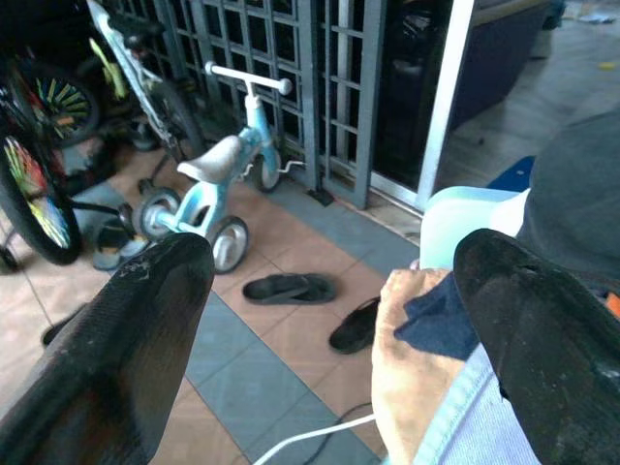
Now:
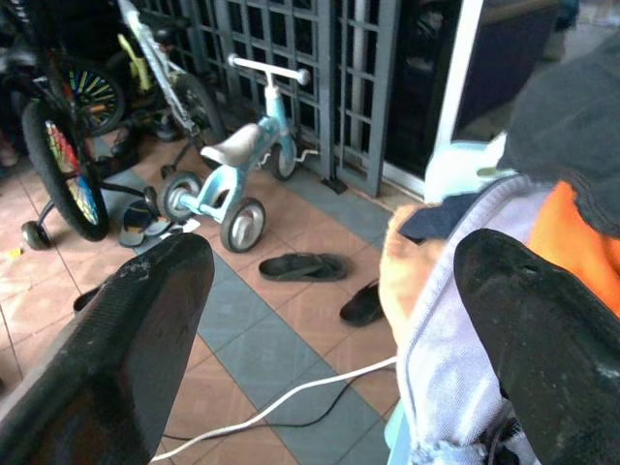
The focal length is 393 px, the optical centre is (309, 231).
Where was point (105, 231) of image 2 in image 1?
[76, 252]
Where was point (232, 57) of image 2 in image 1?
[209, 65]
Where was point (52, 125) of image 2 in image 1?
[14, 141]
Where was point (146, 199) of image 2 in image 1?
[121, 217]
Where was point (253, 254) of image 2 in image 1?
[236, 275]
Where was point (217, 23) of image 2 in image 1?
[194, 27]
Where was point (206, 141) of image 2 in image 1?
[185, 152]
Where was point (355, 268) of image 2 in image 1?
[344, 289]
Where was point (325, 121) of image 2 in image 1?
[309, 131]
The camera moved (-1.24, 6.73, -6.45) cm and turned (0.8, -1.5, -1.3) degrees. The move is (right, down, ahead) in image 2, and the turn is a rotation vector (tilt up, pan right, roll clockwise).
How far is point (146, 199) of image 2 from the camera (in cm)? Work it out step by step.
Same point in image 1: (121, 217)
Lens distortion: small
With the camera's turn undone = (121, 217) rotated by (-0.8, 1.5, 1.3) degrees = (134, 219)
Shift in y = 219 − 199 = 20 px
Pixels from centre = 219 − 231 = -12 px
Depth = (focal length × move down − pixels from centre × move ahead) ÷ shift = (393 × 6.73 − (-12) × (-6.45)) ÷ 20 = (2644.89 − 77.4) ÷ 20 = 2567.49 ÷ 20 = 128.4 cm
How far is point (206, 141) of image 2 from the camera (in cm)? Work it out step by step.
Same point in image 1: (185, 152)
Lens distortion: small
With the camera's turn undone = (185, 152) rotated by (-0.8, 1.5, 1.3) degrees = (198, 156)
Shift in y = 156 − 141 = 15 px
Pixels from centre = 156 − 231 = -75 px
Depth = (focal length × move down − pixels from centre × move ahead) ÷ shift = (393 × 6.73 − (-75) × (-6.45)) ÷ 15 = (2644.89 − 483.75) ÷ 15 = 2161.14 ÷ 15 = 144.1 cm
